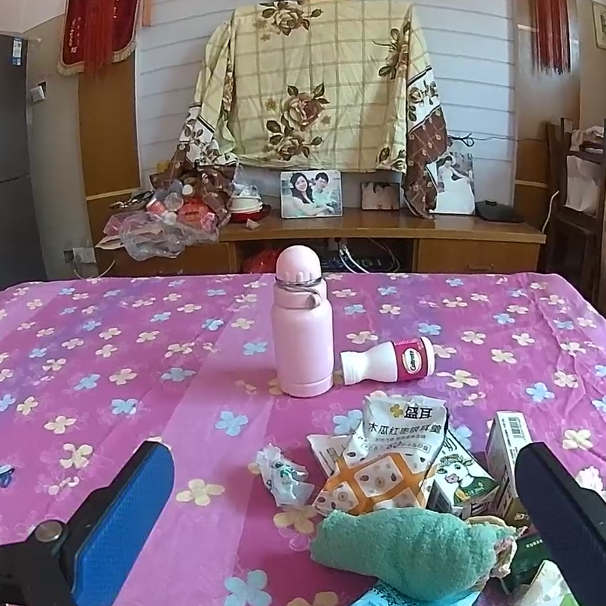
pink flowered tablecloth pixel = (48, 379)
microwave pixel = not found
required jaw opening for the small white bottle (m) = 0.048
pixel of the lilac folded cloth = not in view
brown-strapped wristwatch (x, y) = no brown-strapped wristwatch in view
